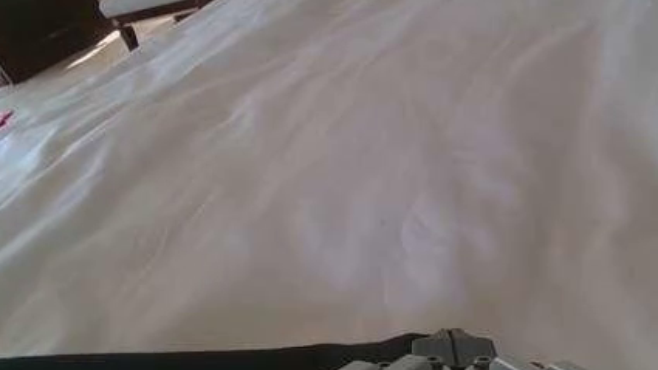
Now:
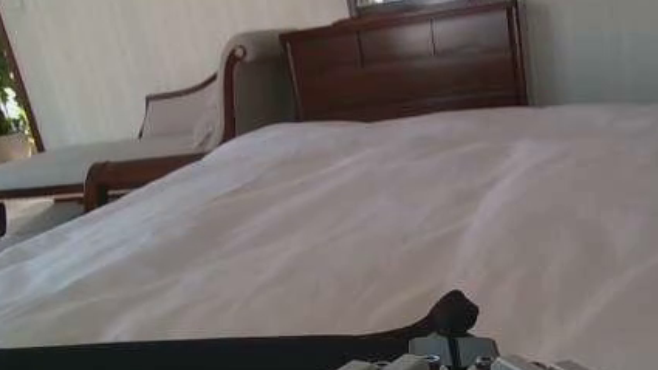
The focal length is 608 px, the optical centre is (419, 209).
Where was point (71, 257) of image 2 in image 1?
[187, 50]
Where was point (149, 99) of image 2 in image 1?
out of view
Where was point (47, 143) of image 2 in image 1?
out of view
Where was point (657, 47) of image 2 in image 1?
out of view
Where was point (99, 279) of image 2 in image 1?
[215, 65]
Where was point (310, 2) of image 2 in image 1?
out of view
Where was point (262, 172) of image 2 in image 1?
out of view
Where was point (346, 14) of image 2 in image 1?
out of view
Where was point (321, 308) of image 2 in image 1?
[448, 65]
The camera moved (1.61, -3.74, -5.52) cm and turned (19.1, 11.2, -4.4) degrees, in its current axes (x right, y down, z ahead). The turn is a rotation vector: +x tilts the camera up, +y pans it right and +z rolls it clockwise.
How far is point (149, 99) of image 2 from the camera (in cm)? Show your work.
Match in image 1: out of view, so can't triangulate
Estimated depth ≈ 368.6 cm
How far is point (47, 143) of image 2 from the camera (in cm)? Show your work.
Match in image 1: out of view, so can't triangulate
Estimated depth ≈ 409.2 cm
